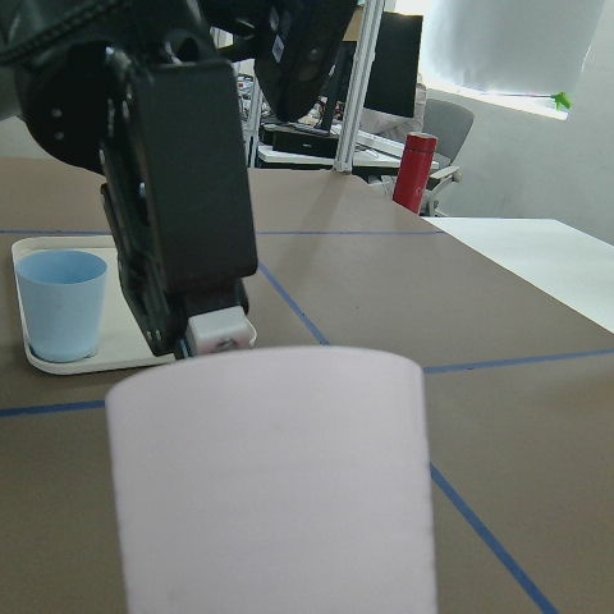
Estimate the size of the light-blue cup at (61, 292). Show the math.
True size: about 10.1 cm
Opposite edges: (61, 250), (61, 361)
Size in the image = 361 - 250 = 111 px
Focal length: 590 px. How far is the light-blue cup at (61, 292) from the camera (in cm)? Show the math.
Distance from the camera = focal length * true size / size in the image = 590 * 10.1 / 111 = 53.7 cm
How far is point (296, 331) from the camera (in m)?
0.647
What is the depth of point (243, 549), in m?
0.128
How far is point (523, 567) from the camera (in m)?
0.394
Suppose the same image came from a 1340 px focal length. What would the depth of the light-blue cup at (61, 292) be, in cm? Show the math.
Distance from the camera = focal length * true size / size in the image = 1340 * 10.1 / 111 = 121.9 cm
